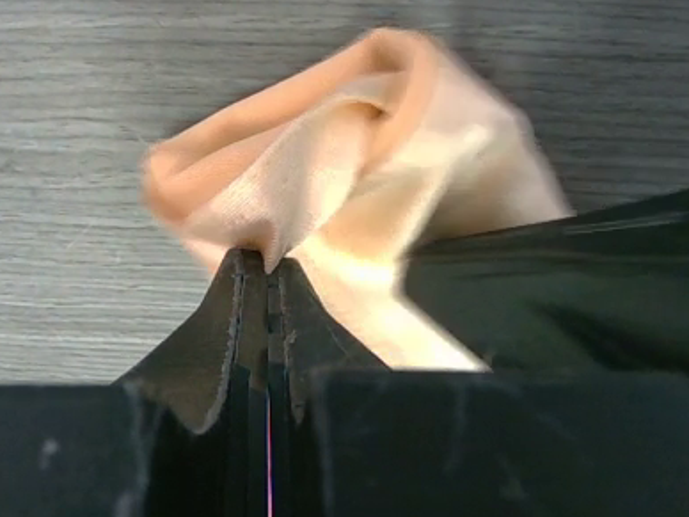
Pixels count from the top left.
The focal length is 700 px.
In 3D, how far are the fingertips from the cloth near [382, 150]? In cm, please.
Straight-line range from the fingertips to the cloth near [382, 150]: 3.6 cm.
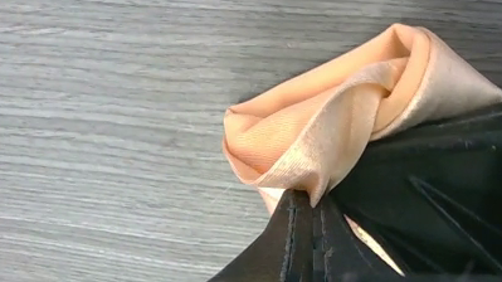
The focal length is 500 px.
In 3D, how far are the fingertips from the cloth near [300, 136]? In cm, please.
Straight-line range from the fingertips to the cloth near [300, 136]: 2.8 cm.
